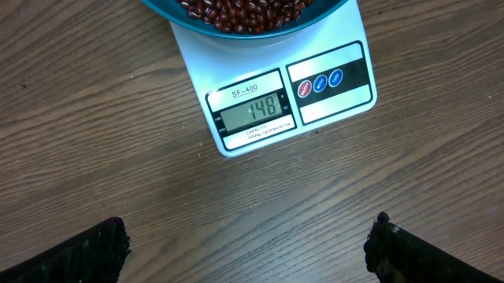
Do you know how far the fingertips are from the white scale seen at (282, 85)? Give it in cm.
15.4
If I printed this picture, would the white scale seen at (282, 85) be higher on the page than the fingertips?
yes
